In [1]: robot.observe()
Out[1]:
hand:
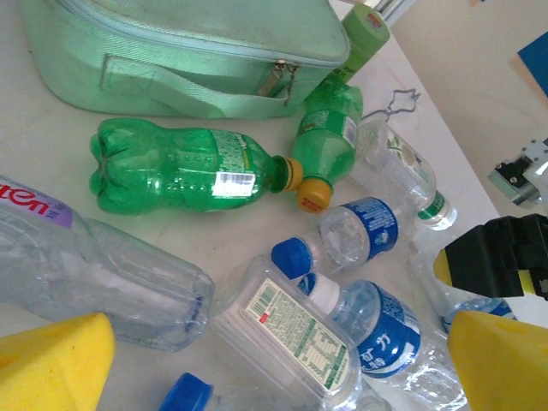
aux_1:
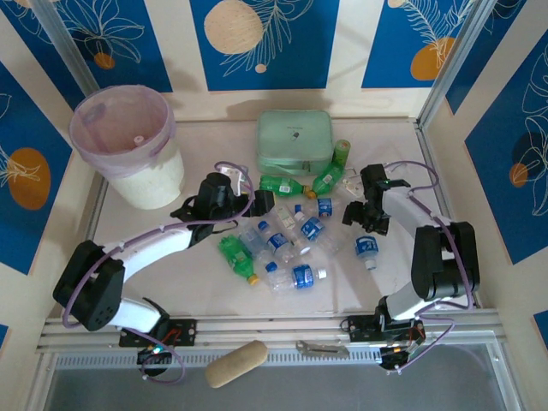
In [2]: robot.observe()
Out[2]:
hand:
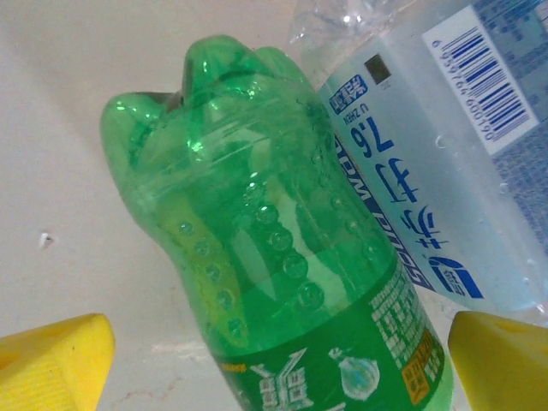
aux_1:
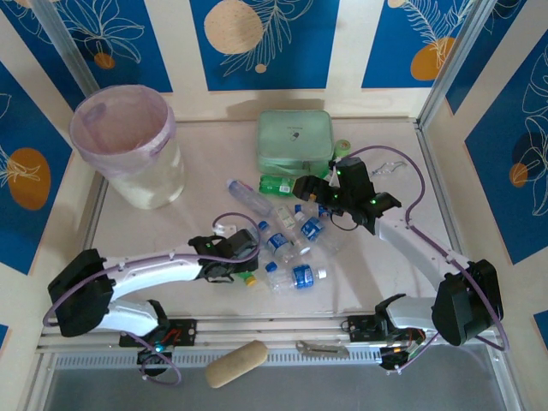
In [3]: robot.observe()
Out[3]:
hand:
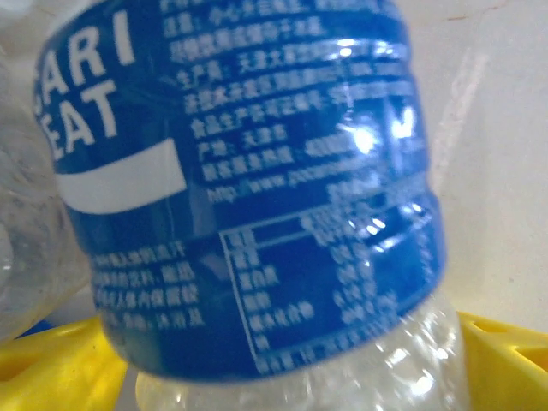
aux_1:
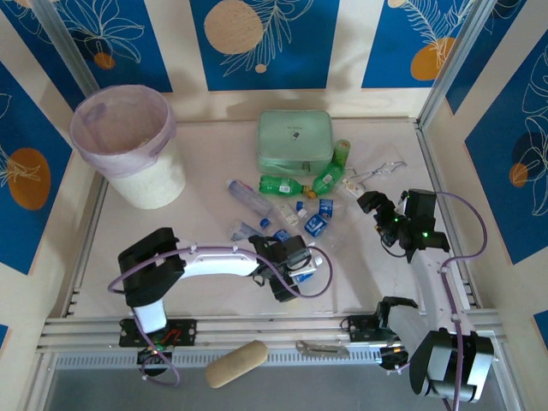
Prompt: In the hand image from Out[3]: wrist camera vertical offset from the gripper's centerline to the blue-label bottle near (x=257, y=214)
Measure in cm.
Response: up 4.7 cm

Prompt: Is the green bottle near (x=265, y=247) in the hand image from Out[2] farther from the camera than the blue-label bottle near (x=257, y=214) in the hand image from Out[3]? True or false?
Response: true

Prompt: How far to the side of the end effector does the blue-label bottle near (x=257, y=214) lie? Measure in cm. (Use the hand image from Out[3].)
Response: left 0.4 cm

